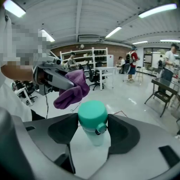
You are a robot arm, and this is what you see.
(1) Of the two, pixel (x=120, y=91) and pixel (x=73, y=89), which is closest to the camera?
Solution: Pixel (x=73, y=89)
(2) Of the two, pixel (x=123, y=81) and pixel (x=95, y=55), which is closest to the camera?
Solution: Pixel (x=123, y=81)
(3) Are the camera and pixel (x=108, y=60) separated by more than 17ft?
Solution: No
